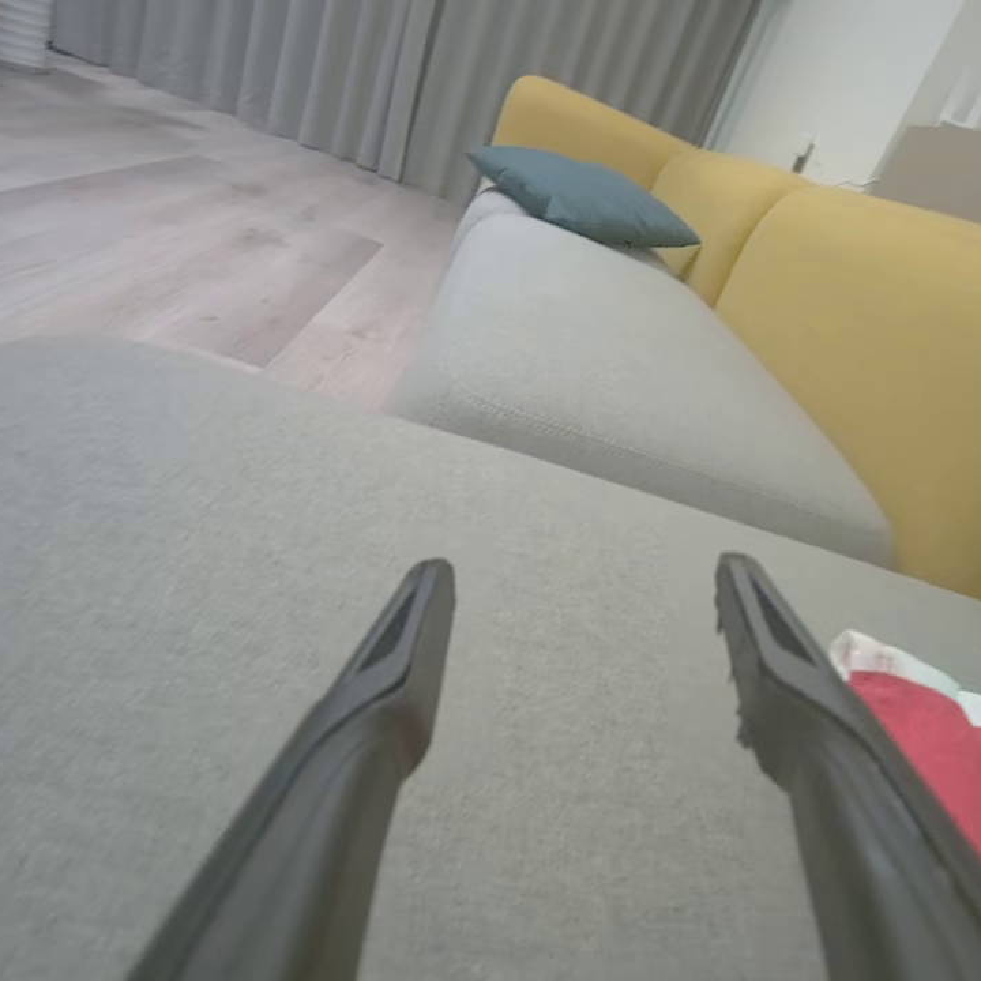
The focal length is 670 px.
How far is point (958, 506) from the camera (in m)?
0.737
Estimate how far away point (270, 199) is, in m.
2.178
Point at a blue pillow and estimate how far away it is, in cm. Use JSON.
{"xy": [571, 192], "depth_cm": 158.7}
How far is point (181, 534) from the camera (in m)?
0.267
